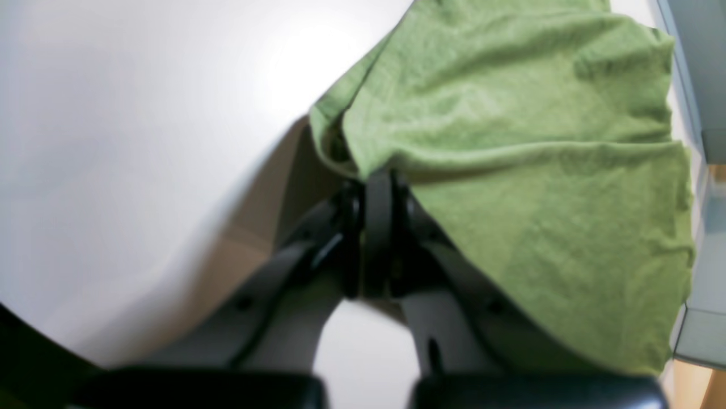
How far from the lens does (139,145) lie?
0.435 ft

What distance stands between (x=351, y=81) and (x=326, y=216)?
11.6cm

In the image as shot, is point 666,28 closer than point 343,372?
No

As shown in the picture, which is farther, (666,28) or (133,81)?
(666,28)

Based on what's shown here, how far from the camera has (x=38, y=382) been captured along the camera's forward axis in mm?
114

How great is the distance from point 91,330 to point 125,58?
11.4 cm

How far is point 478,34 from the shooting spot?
22.7cm

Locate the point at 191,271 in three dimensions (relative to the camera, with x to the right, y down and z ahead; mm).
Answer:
(-82, 30, 142)

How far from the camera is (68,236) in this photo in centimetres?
12.0

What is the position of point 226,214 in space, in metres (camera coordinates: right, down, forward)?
(-0.070, 0.003, 0.150)

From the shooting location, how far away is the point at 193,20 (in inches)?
5.68

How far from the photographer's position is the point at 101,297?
0.12 m

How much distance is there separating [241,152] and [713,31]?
2.575 feet

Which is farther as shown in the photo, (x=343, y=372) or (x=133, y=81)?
(x=343, y=372)

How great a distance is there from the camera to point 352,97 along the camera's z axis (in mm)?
179

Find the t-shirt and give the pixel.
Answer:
[522, 142]

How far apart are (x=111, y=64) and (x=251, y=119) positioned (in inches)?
2.31

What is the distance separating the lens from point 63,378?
0.386ft
